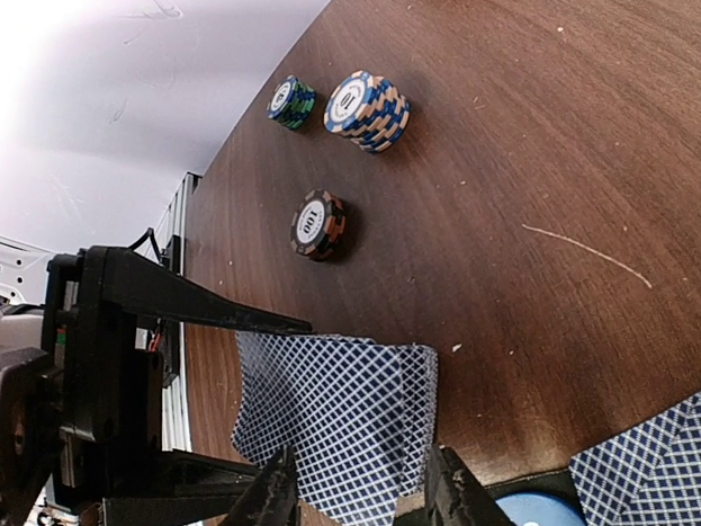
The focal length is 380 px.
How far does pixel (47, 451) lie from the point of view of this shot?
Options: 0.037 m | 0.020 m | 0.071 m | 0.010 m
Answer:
0.071 m
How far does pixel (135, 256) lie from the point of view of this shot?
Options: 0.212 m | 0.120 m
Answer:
0.120 m
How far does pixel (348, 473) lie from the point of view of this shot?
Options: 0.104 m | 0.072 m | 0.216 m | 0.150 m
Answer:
0.104 m
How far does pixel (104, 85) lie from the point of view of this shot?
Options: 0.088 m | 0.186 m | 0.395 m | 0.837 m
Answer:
0.395 m
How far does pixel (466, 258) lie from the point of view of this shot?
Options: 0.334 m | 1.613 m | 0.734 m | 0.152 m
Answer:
0.152 m
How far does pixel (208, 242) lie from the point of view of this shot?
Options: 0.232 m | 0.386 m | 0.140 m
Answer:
0.386 m
